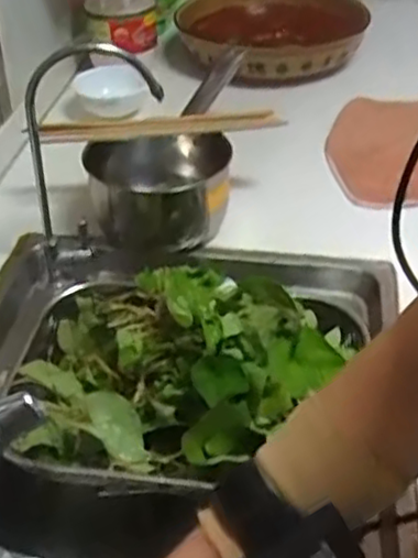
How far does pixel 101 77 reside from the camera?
103.1 centimetres

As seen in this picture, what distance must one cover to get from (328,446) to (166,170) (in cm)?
52.7

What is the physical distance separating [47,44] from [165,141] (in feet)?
1.460

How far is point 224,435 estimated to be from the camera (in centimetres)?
61.1

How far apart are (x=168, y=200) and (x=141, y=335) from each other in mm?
157

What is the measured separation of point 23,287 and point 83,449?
214 millimetres

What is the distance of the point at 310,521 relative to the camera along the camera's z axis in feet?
1.396

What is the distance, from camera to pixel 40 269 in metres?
0.805

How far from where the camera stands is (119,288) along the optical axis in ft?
2.648

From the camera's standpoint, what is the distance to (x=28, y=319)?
0.761 metres

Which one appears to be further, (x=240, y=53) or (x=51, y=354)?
(x=240, y=53)

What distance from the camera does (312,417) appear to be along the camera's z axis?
0.450 meters

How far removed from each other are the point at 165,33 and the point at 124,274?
2.093ft

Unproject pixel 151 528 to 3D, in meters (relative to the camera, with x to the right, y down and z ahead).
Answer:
(-0.058, 0.244, 0.751)

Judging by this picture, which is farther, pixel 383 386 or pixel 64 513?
pixel 64 513

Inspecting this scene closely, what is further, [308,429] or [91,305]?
[91,305]

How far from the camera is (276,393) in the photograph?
2.083 feet

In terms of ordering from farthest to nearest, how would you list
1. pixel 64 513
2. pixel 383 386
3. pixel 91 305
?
pixel 91 305 > pixel 64 513 > pixel 383 386

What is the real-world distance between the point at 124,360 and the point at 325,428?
9.59 inches

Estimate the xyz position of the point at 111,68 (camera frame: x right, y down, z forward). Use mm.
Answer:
(-137, -296, 1015)

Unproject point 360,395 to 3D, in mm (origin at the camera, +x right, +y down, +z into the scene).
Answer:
(86, 66, 436)

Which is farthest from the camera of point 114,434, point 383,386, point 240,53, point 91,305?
point 240,53

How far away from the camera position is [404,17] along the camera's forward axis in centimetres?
135.2
